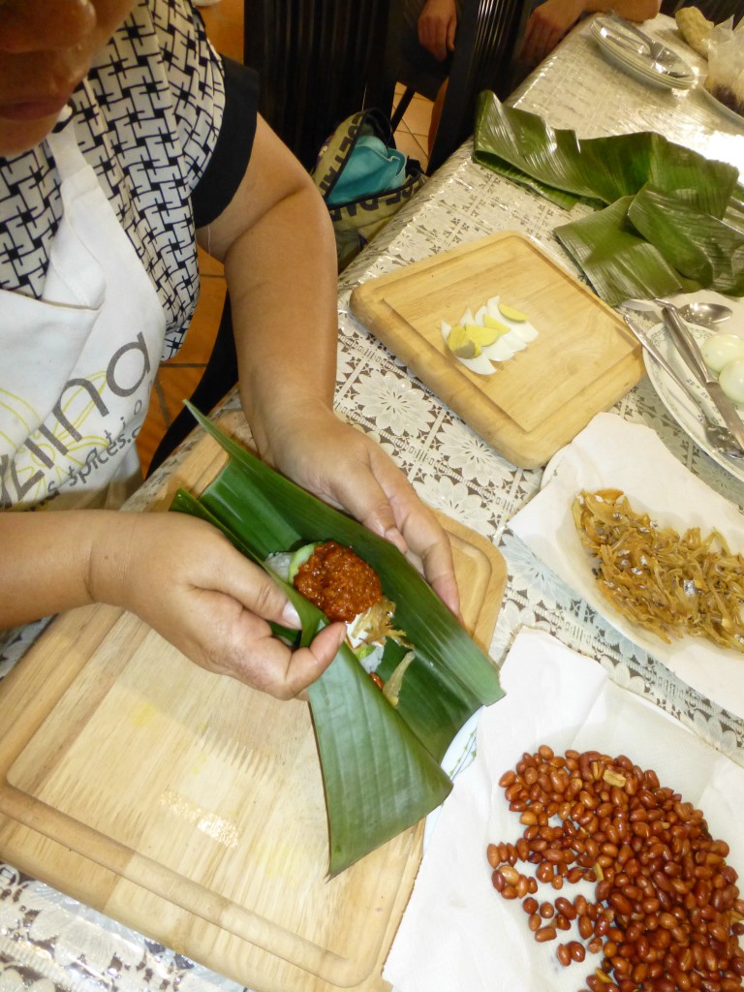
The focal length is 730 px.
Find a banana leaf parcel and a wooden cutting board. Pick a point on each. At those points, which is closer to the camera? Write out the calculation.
Banana leaf parcel: pixel (345, 694), depth: about 43.1 cm
Wooden cutting board: pixel (529, 378), depth: about 66.5 cm
Compare the depths: 43.1 < 66.5
Answer: banana leaf parcel
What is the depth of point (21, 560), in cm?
39.8
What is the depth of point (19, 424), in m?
0.42
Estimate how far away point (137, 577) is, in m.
0.41
